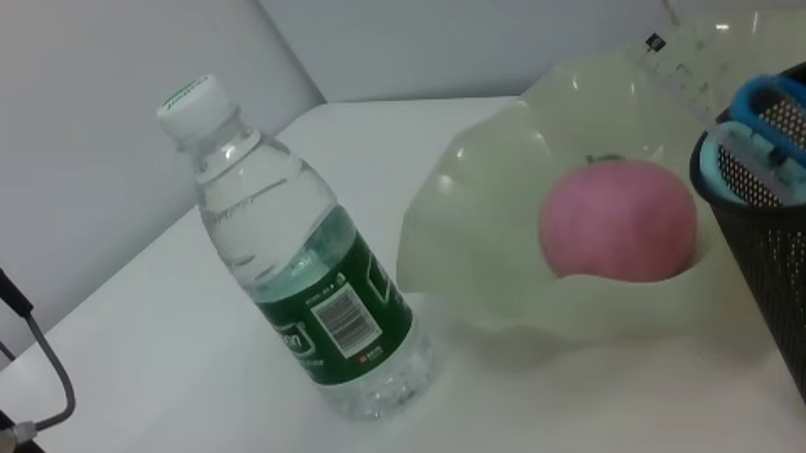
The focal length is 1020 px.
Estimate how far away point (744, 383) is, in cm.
37.8
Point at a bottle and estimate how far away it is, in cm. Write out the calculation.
Position in the image: (280, 231)
Endpoints: (185, 88), (397, 406)
Size in pixels = sqrt((397 - 185)^2 + (406 - 88)^2) = 382 px
Real size ≈ 17.6 cm
Depth = focal length * real size / size in pixels = 1020 * 17.6 / 382 = 47.0 cm
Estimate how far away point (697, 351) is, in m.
0.404
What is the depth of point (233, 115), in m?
0.437
